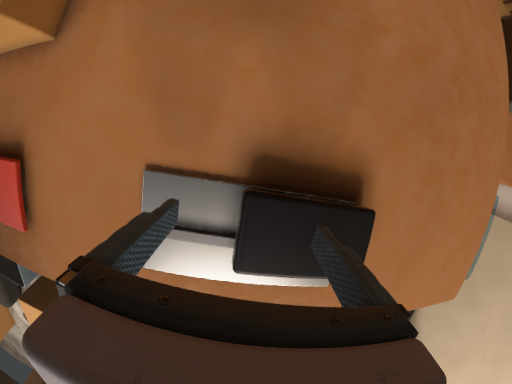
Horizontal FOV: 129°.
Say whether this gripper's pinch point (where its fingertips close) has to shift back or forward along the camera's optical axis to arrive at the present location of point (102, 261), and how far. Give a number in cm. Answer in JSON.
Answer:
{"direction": "back", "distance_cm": 12.1}

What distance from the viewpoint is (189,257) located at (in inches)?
10.32

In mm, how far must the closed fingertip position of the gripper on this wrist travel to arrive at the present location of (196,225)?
77

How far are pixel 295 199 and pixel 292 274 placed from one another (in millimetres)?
82

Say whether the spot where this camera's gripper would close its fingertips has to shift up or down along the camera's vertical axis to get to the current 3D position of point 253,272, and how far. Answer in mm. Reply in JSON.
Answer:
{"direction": "down", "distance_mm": 54}

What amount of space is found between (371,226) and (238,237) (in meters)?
0.15

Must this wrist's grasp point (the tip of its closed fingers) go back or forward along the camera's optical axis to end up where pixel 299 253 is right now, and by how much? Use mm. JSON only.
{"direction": "forward", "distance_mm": 27}

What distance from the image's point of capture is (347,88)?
0.24m

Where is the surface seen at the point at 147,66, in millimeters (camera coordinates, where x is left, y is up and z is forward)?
(121, 140, 207)

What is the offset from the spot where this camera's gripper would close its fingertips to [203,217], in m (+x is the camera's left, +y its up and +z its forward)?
(0.051, 0.001, 0.046)

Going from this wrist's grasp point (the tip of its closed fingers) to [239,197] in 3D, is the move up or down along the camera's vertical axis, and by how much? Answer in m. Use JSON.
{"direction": "up", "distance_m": 0.024}

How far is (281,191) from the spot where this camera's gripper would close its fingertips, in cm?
6.8

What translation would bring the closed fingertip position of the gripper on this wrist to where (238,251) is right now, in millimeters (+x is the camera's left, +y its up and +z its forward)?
(9, -30, 18)

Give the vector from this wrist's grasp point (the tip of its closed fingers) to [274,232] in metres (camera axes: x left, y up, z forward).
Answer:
(-0.027, -0.011, 0.021)

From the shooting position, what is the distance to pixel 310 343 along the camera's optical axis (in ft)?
0.18

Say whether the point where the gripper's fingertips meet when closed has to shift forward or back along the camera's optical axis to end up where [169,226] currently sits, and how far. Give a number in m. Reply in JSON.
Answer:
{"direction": "back", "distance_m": 0.028}

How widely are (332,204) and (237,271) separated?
0.12 m

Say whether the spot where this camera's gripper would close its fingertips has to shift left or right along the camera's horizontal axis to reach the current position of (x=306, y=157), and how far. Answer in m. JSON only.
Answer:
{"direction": "right", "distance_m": 0.066}

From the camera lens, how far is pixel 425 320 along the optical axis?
1365 millimetres

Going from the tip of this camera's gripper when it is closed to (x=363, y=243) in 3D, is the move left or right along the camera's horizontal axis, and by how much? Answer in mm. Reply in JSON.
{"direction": "right", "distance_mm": 136}
